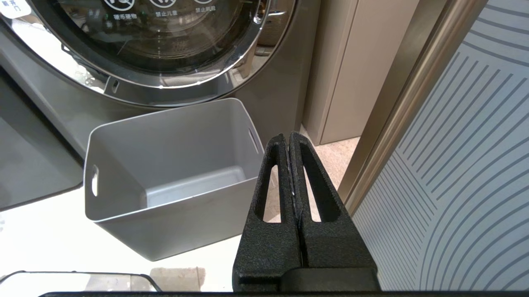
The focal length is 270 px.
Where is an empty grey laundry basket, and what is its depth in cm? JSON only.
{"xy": [173, 181], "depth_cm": 83.7}
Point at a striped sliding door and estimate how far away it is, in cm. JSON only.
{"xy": [455, 185], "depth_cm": 31.2}
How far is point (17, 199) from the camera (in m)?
0.771
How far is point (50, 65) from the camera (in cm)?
51.1
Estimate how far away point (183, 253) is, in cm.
72.0
